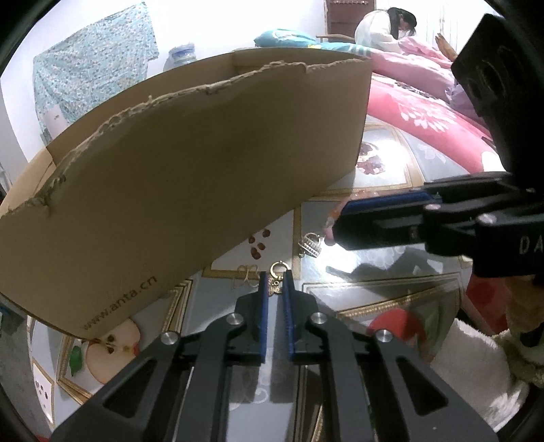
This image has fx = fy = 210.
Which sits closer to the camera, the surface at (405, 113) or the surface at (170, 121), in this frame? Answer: the surface at (170, 121)
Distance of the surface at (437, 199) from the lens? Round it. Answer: 4 inches
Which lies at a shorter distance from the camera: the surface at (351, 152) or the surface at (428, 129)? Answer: the surface at (351, 152)
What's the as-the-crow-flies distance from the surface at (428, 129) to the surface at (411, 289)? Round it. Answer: 10 inches
